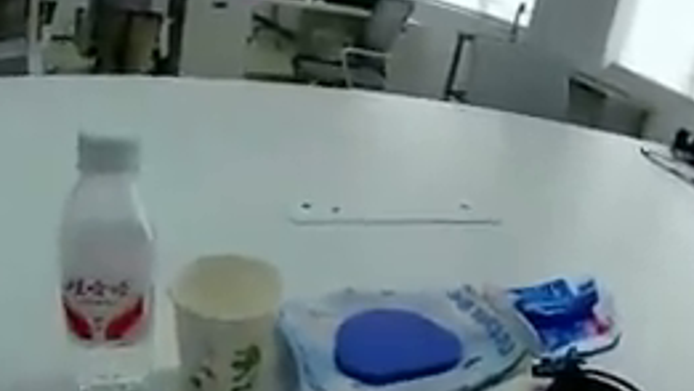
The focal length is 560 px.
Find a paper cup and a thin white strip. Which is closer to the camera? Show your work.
Paper cup: pixel (227, 331), depth ~ 30.6 cm
Thin white strip: pixel (389, 211), depth ~ 66.9 cm
Comparison: 30.6 < 66.9
Closer to the camera: paper cup
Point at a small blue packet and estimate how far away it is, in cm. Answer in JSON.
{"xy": [565, 309], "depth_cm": 51.2}
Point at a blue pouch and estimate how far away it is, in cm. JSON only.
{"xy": [397, 349], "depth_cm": 42.3}
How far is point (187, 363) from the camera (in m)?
0.33
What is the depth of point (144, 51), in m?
2.62
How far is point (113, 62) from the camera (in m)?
2.58
